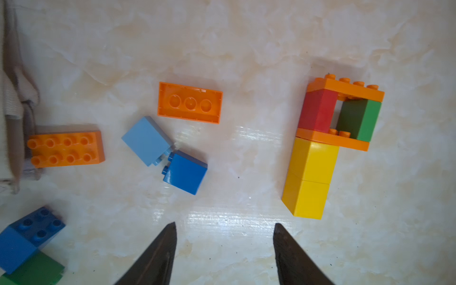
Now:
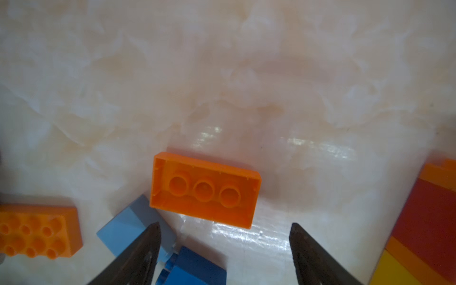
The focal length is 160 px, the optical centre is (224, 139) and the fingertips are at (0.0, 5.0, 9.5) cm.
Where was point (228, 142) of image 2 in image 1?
[203, 77]
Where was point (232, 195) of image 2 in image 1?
[207, 105]
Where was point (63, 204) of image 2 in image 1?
[89, 129]
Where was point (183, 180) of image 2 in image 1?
[177, 97]
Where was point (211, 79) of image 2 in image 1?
[190, 39]
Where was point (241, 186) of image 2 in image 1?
[212, 98]
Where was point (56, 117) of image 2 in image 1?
[86, 65]
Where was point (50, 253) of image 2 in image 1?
[86, 157]
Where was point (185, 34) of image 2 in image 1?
[173, 12]
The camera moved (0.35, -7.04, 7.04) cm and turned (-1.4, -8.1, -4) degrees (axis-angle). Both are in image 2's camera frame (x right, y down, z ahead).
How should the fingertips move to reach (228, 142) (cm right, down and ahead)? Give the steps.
Same point in image 1: (203, 77)
Lens distortion: small, but non-square pixels can throw off triangulation
Depth by eye ≈ 10.4 cm
Right of the camera = (x - centre x) · depth / focal length = (228 - 224) · 10.4 / 160 = 0.3 cm
Down from the camera = (y - centre y) · depth / focal length = (142 - 139) · 10.4 / 160 = 0.2 cm
From the fingertips = (right, down, depth) - fingertips = (0.3, 0.2, 10.4) - (0.0, 5.0, 9.5) = (0.3, -4.8, 0.9) cm
Between the fingers? no
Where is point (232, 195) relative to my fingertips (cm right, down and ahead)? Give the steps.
Same point in image 1: (207, 105)
Lens distortion: small
Without the rotation = (207, 105) rotated by (1.4, 8.1, 4) degrees = (232, 101)
Shift in y = 101 - 195 = -94 px
Pixels from centre = 101 - 139 = -38 px
Depth = (focal length · move down - pixels from centre · move ahead) / shift = (160 · (-7.04) - (-38) · 7.04) / (-94) = (-1126.4 - (-267.52)) / (-94) = -858.88 / (-94) = 9.1 cm
Right of the camera ≈ 0.4 cm
Down from the camera ≈ 3.0 cm
From the fingertips = (right, down, depth) - fingertips = (0.4, 3.0, 9.1) - (0.0, 5.0, 9.5) = (0.4, -2.0, -0.4) cm
Between the fingers? no
